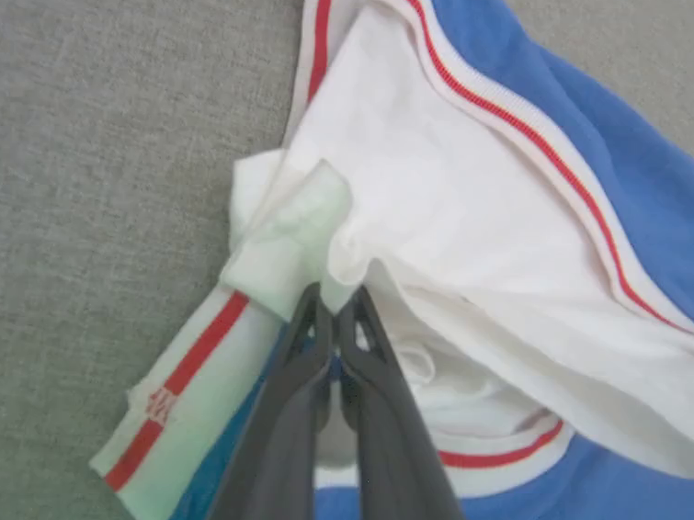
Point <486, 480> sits 130 mm from the camera.
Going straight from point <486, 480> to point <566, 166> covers 108 mm.
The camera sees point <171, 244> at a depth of 108 mm.
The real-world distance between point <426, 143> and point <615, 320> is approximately 94 mm.
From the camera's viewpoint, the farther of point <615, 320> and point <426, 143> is point <615, 320>.
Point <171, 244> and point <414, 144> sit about 77 mm from each other.
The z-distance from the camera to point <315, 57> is 135 mm.
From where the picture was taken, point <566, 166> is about 163 mm away.
